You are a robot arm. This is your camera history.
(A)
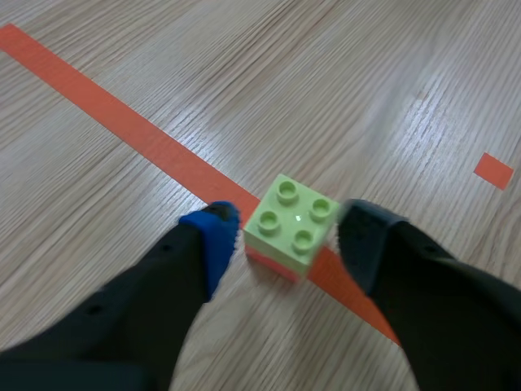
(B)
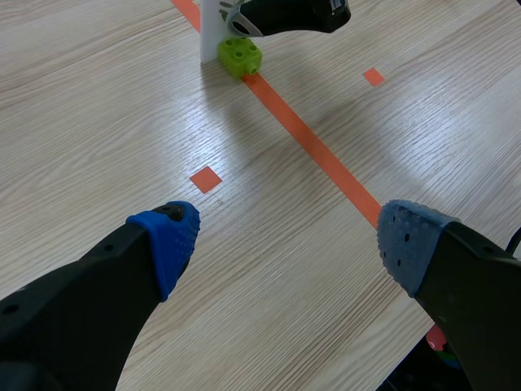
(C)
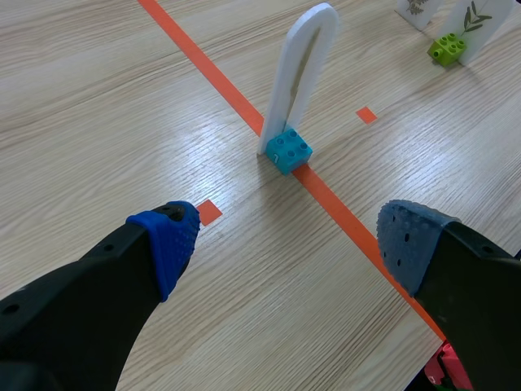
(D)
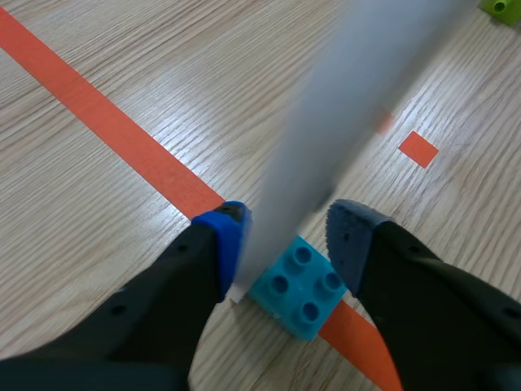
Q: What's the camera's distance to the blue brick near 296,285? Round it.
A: 0.13 m
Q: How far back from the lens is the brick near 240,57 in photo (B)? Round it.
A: 0.31 m
